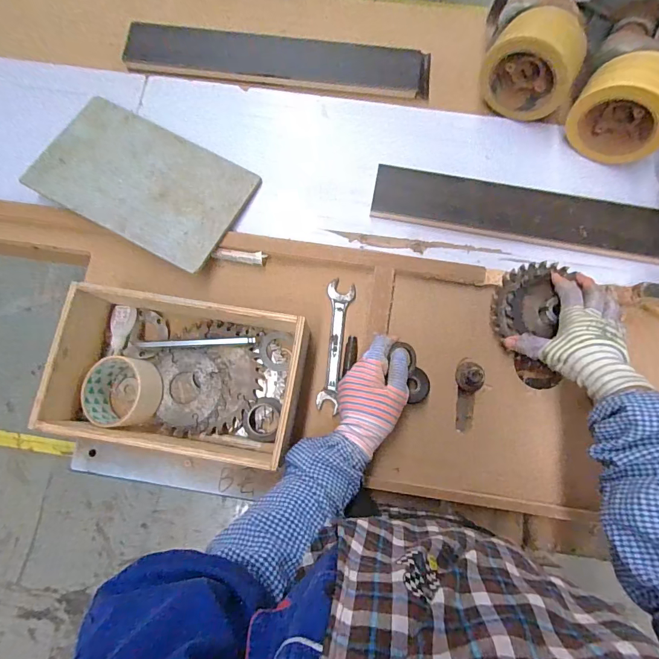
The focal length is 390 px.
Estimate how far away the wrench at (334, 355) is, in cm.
51.6
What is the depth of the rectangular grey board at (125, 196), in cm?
53.7
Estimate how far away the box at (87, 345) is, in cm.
47.8
